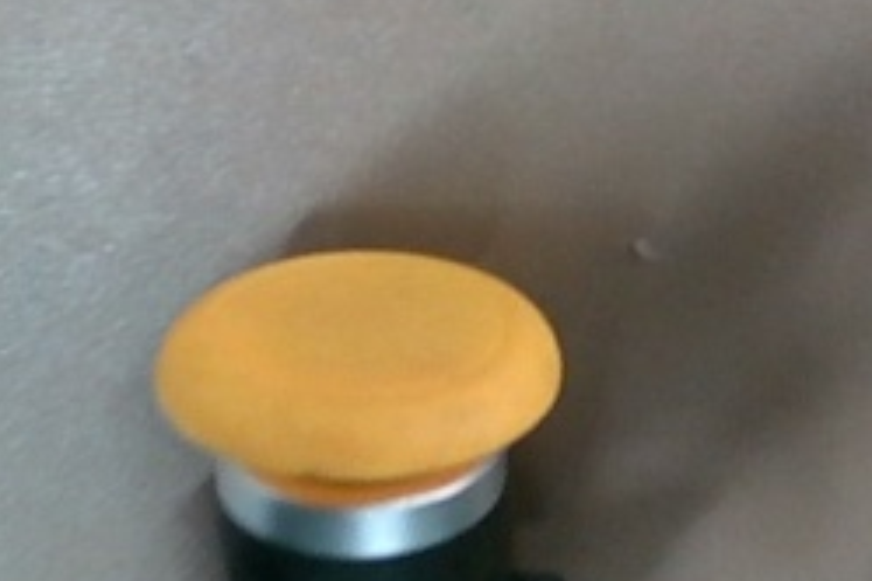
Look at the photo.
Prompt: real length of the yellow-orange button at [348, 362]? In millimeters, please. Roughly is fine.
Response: 39

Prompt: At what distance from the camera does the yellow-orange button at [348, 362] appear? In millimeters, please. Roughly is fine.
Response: 125

